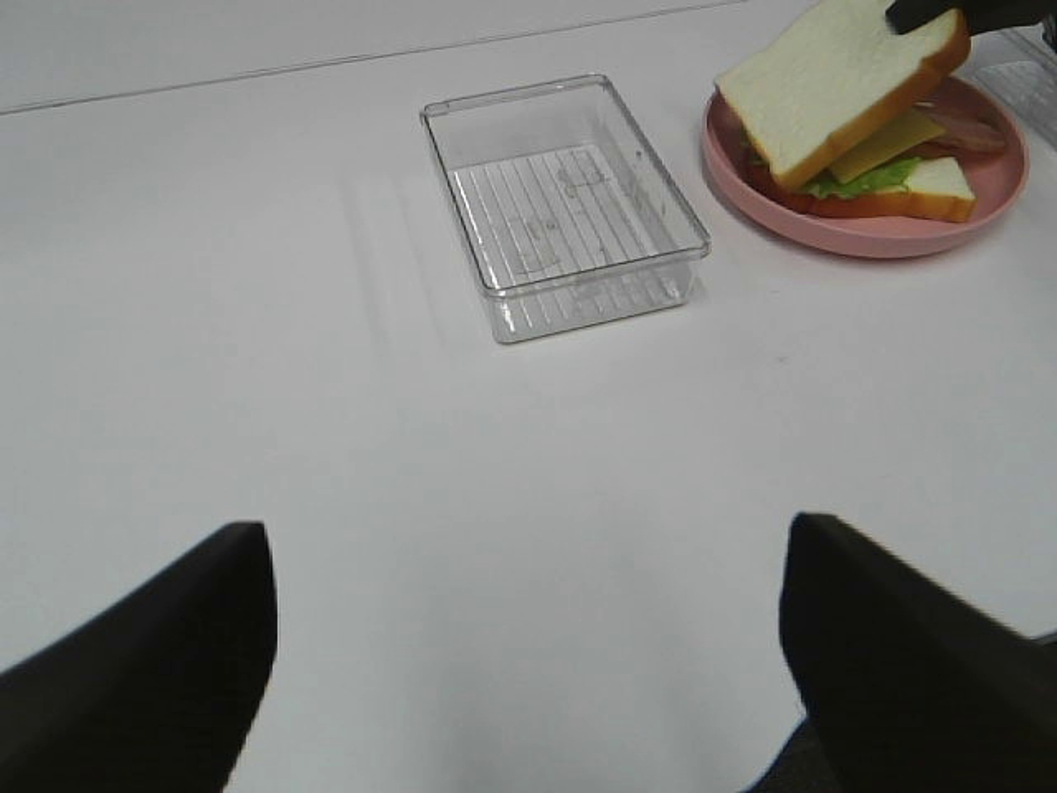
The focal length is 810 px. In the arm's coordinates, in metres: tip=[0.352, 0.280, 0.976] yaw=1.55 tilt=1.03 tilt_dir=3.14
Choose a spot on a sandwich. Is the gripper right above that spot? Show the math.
Sandwich: at (846, 139)
Where the gripper would land: below the image
Offset right in the image ≈ 0.190 m
Offset up in the image ≈ 0.351 m
Image right, in the arm's axes = (cos(yaw), sin(yaw)) = (cos(1.55), sin(1.55)) = (0.021, 1.000)
Image up, in the arm's axes = (-sin(yaw), cos(yaw)) = (-1.000, 0.021)
Move = offset right × image right + offset up × image up = 0.190 × (0.021, 1.000) + 0.351 × (-1.000, 0.021) = (-0.347, 0.197) m
New position = tip + move = (0.352, 0.280) + (-0.347, 0.197) = (0.005, 0.477) m
Length of the move = √((-0.347)² + 0.197²) = 0.399 m
Lined up (within 0.02 m)? 0.399 ≥ 0.02, so no
